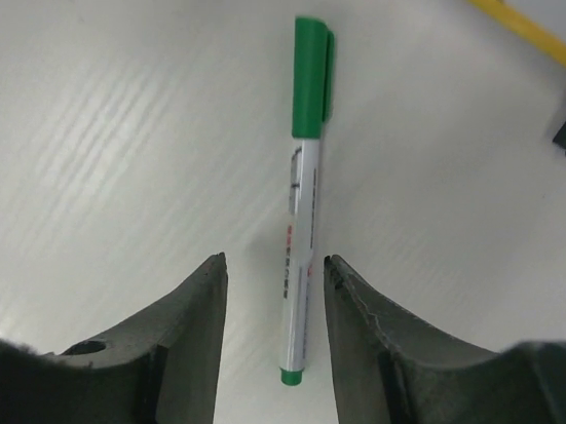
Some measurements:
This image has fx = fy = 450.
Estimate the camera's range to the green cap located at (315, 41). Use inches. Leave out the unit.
6.1
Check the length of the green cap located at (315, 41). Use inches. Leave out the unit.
1.6
